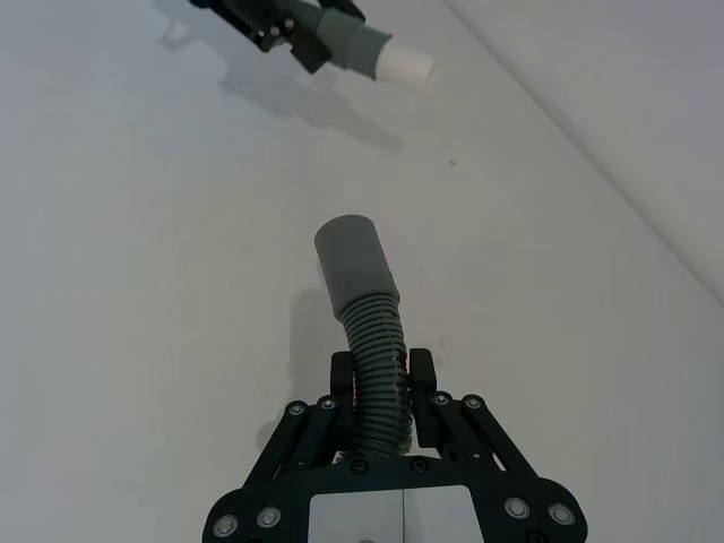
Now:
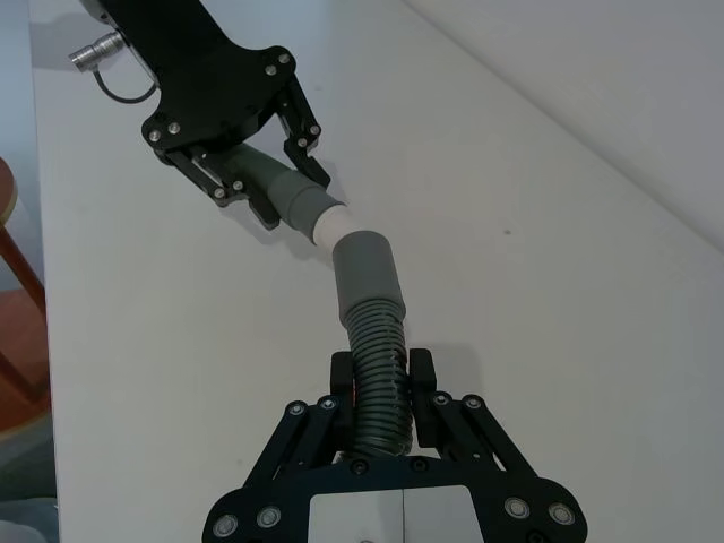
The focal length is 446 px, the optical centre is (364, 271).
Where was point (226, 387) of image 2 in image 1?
[161, 289]
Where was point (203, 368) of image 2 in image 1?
[133, 268]
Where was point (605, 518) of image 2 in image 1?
[524, 419]
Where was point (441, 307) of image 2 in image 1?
[389, 224]
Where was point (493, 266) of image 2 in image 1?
[441, 189]
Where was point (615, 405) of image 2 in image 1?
[540, 324]
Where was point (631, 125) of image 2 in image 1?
[577, 68]
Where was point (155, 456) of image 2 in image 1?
[79, 357]
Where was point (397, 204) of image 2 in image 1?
[349, 117]
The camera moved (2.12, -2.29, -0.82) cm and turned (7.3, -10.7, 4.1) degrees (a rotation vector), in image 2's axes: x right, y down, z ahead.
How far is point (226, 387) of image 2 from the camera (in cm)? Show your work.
Match in image 1: (161, 289)
Lens distortion: small
With the camera's turn undone = (161, 289) rotated by (-7.3, 10.7, -4.1) degrees = (256, 355)
Disparity in y = 355 - 387 = -32 px
Pixels from centre = 355 - 271 = 84 px
Depth = (focal length * move down - pixels from centre * move ahead) / disparity = (446 * (-2.29) - 84 * (-0.82)) / (-32) = (-1021.34 - (-68.88)) / (-32) = -952.46 / (-32) = 29.8 cm
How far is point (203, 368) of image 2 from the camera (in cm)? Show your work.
Match in image 1: (133, 268)
Lens distortion: small
With the camera's turn undone = (133, 268) rotated by (-7.3, 10.7, -4.1) degrees = (231, 336)
Disparity in y = 336 - 368 = -32 px
Pixels from centre = 336 - 271 = 65 px
Depth = (focal length * move down - pixels from centre * move ahead) / disparity = (446 * (-2.29) - 65 * (-0.82)) / (-32) = (-1021.34 - (-53.3)) / (-32) = -968.04 / (-32) = 30.3 cm
